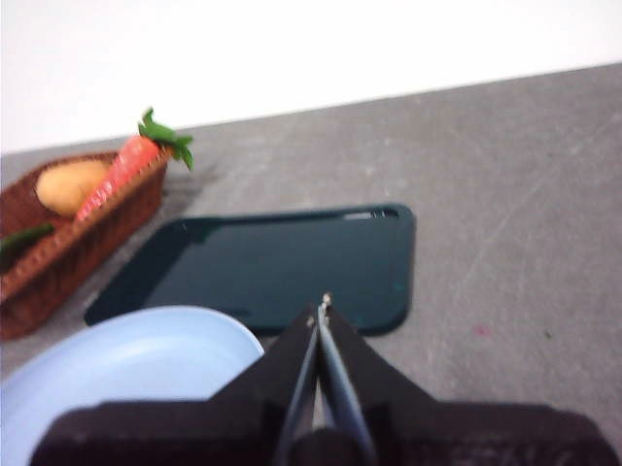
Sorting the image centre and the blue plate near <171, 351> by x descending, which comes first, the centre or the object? The centre
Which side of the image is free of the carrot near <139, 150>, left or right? Right
